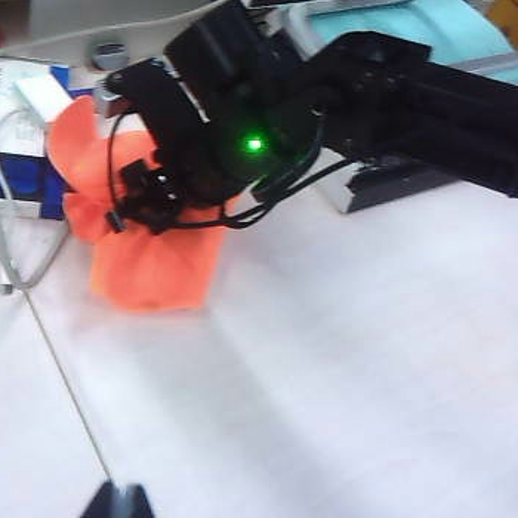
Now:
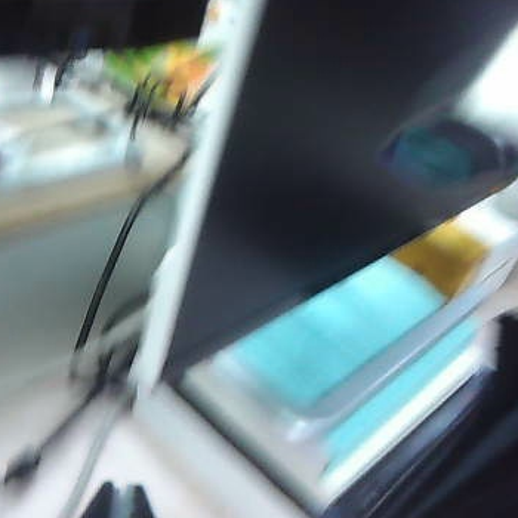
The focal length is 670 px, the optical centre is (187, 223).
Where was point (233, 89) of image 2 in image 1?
out of view
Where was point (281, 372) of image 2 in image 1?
hidden
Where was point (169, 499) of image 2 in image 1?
hidden
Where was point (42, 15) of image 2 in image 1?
out of view
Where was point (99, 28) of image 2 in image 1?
out of view
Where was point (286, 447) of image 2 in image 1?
hidden
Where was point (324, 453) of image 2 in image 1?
hidden
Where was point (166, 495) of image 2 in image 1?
hidden
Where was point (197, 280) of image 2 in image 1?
out of view
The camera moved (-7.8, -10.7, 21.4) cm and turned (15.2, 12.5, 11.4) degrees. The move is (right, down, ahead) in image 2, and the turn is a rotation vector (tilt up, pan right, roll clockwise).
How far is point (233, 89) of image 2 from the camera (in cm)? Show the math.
Match in image 1: out of view, so can't triangulate
Estimated depth ≈ 26.5 cm
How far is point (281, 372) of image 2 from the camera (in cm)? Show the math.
Match in image 1: hidden, so can't triangulate
Estimated depth ≈ 50.6 cm
